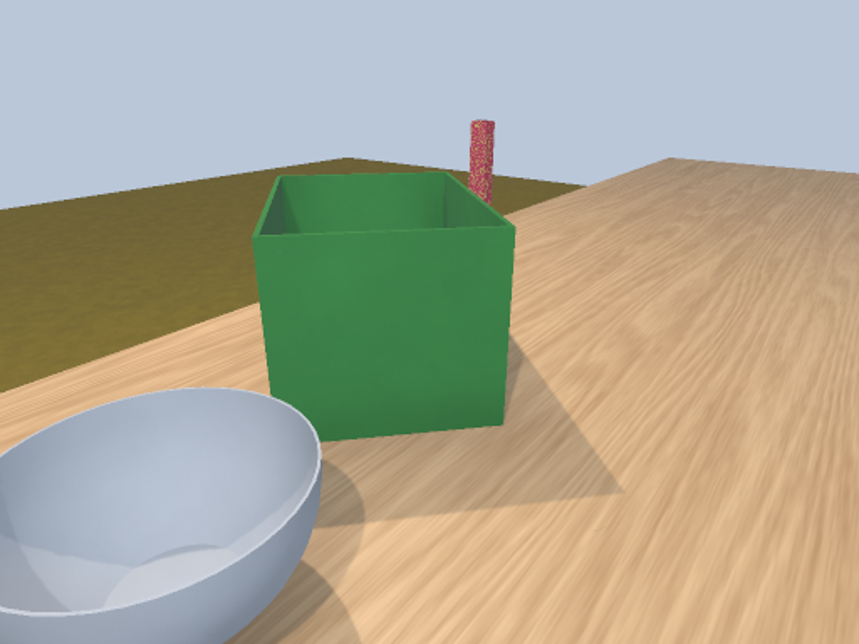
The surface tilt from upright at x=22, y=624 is 2°.
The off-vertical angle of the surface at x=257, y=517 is 42°.
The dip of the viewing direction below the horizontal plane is 23°.
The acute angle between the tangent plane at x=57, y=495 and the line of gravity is 23°.
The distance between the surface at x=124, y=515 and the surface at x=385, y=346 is 150 millimeters.
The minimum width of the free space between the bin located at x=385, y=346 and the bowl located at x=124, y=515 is 48 millimeters.
